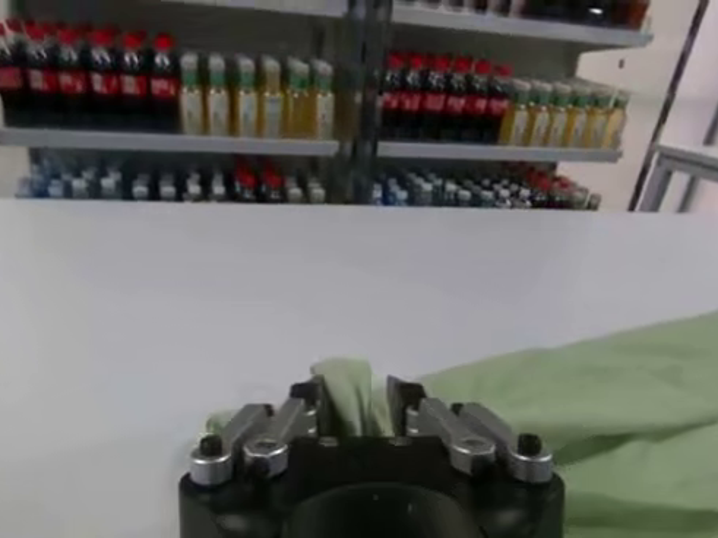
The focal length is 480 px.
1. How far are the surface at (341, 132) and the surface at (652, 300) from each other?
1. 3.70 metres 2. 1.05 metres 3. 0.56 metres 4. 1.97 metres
2
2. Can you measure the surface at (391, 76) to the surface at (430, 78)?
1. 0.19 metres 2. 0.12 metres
2
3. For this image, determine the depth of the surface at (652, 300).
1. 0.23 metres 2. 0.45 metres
2
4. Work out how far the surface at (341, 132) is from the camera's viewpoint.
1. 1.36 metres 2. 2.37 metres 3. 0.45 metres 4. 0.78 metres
1
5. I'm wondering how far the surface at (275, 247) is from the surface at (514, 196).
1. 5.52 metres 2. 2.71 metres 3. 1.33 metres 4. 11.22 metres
3
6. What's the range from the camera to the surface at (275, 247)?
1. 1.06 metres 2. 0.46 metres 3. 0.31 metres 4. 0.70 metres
2
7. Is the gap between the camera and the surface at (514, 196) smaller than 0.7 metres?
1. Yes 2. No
2
